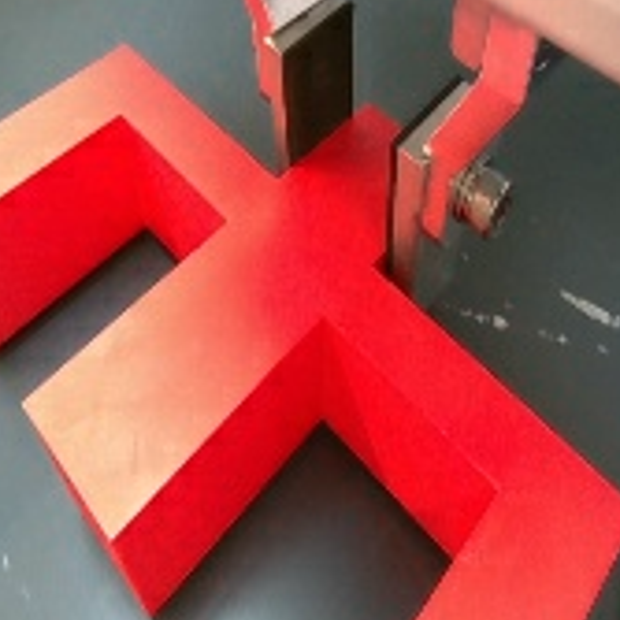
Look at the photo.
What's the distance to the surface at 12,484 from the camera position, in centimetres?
It's about 14.0 cm away.

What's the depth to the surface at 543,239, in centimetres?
17.8 cm.

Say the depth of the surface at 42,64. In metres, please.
About 0.225 m.

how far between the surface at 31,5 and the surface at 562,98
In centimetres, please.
Looks like 21.2 cm.

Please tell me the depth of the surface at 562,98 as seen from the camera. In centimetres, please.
Roughly 21.3 cm.

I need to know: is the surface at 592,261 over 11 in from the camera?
No

